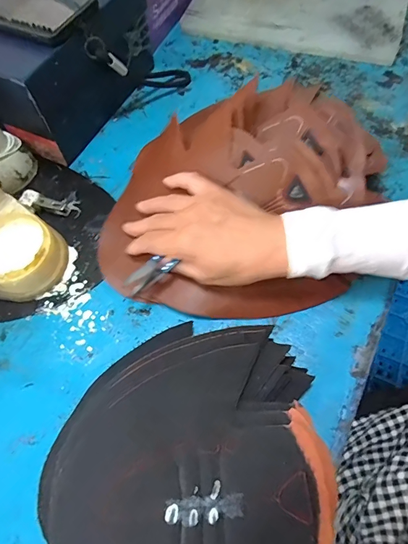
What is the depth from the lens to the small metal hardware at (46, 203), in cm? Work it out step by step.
Edge pixels: (18, 201), (80, 204)
Physical size across the view ≈ 6.8 cm
Size in the image = √((80 - 18)² + (204 - 201)²) = 62 px
Focal length ≈ 390 px
Distance = focal length × physical size / size in the image = 390 × 6.8 / 62 = 42.8 cm
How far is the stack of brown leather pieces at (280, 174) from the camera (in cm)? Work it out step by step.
Edge pixels: (117, 201), (382, 201)
Physical size across the view ≈ 26.2 cm
Size in the image = 382 - 117 = 265 px
Distance = focal length × physical size / size in the image = 390 × 26.2 / 265 = 38.6 cm
